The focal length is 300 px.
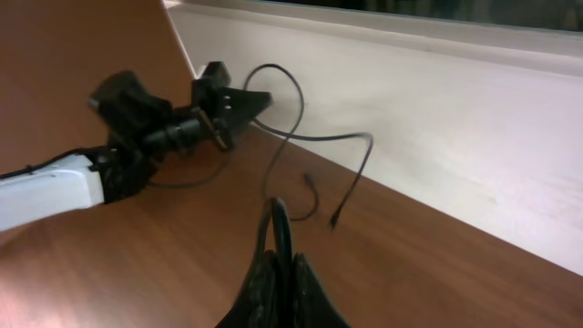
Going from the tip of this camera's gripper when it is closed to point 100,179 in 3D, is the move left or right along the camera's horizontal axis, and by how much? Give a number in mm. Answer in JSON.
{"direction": "left", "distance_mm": 237}

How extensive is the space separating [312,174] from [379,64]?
358mm

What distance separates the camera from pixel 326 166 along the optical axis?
81.9 centimetres

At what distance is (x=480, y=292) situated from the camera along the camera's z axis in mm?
535

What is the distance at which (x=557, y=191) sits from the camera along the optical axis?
0.46 meters

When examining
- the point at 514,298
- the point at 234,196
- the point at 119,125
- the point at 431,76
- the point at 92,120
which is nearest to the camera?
the point at 119,125

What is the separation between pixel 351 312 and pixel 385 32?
19.86 inches

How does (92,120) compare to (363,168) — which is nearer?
(363,168)

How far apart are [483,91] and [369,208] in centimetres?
35.1

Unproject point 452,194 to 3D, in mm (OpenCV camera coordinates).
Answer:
(338, 66, 609)

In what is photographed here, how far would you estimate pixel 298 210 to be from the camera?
73.1cm

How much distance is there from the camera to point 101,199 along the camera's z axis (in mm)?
379

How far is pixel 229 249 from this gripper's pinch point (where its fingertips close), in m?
0.63

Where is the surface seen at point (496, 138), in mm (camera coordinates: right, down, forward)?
(333, -38, 473)

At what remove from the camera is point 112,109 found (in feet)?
1.19

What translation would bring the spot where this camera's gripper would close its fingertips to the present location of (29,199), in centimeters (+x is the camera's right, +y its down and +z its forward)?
(-28.9, 0.6, 23.2)

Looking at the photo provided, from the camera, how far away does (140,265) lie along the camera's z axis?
0.70 metres

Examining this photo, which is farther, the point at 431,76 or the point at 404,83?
the point at 404,83

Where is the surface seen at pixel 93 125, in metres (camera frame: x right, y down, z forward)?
(-0.585, -0.112, 0.877)

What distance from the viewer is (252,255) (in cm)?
66.7

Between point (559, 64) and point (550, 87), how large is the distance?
0.095 ft

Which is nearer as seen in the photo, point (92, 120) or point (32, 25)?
point (32, 25)

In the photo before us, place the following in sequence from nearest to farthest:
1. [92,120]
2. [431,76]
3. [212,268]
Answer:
1. [431,76]
2. [212,268]
3. [92,120]

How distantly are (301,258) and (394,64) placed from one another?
1.648 feet

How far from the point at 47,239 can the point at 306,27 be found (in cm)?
87.2

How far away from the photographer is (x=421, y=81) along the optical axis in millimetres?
499

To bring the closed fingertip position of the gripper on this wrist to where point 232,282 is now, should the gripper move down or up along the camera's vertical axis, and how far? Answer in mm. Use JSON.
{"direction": "down", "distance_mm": 222}
